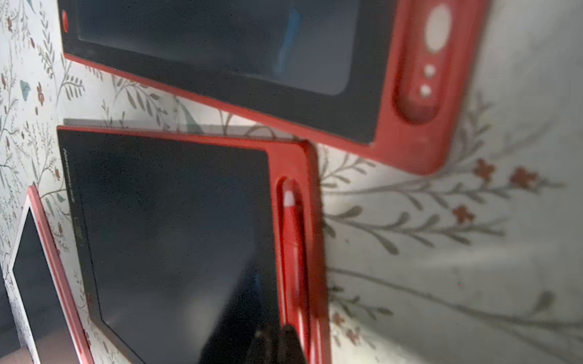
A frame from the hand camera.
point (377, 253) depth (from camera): 3.6 in.
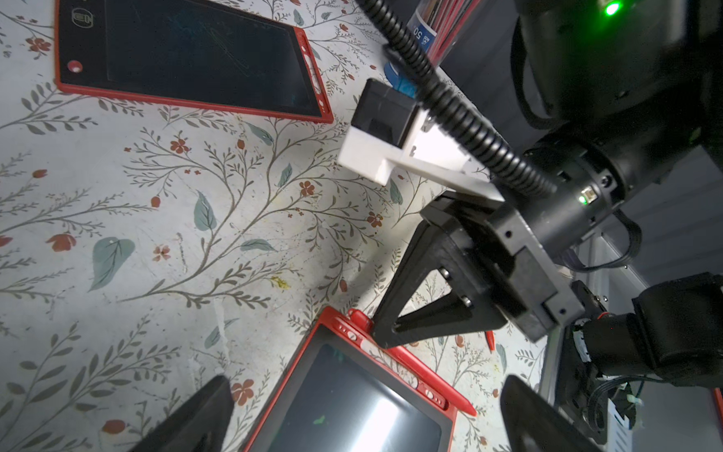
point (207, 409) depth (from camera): 3.2 in.
